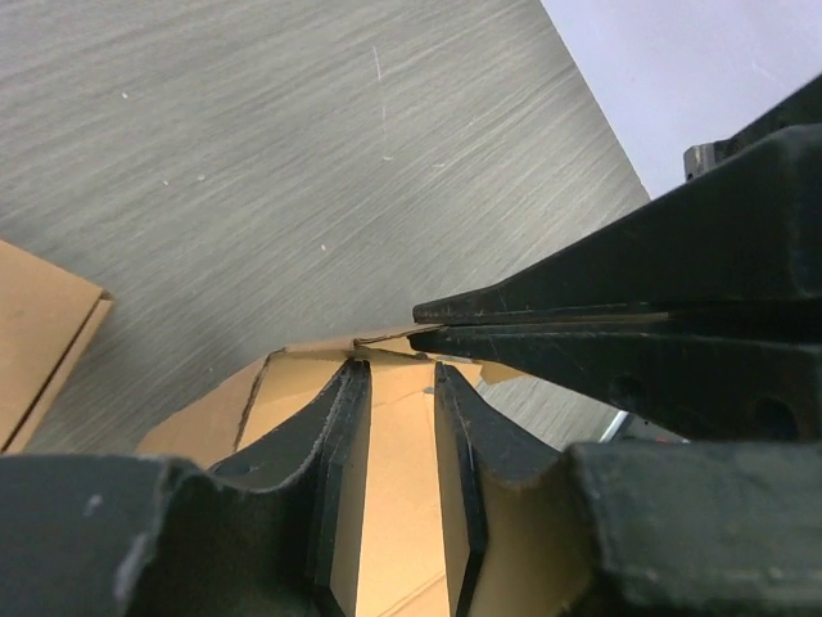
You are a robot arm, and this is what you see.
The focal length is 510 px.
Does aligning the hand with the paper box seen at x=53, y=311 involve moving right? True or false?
false
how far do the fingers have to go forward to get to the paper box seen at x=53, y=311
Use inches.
3.1 inches
